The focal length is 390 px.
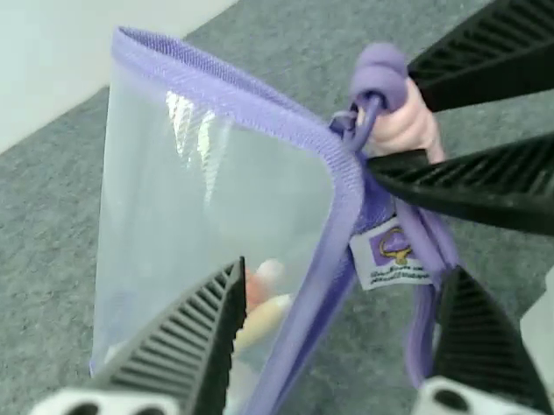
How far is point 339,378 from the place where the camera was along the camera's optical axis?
237mm

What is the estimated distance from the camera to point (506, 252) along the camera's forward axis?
27.2 cm

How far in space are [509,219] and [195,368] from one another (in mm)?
72

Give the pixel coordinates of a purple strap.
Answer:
(426, 295)

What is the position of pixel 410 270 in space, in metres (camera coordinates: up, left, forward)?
(-0.021, -0.043, 0.129)

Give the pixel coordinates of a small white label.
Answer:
[392,254]

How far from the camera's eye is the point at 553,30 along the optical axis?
90mm

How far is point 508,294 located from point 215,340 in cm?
23.1

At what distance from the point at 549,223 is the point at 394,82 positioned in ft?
0.14

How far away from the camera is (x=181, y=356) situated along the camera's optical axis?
8.7 cm

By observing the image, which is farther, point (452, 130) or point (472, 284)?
point (452, 130)

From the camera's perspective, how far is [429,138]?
0.10 meters

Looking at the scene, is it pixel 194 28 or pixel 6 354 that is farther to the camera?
pixel 194 28

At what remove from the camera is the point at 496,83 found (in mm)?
100

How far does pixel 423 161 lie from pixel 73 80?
457 millimetres

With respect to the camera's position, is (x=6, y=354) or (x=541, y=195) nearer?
(x=541, y=195)

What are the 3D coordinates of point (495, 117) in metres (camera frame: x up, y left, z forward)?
(0.079, -0.193, 0.352)

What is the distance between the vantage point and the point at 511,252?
27.2 centimetres

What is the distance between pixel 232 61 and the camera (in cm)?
46.9
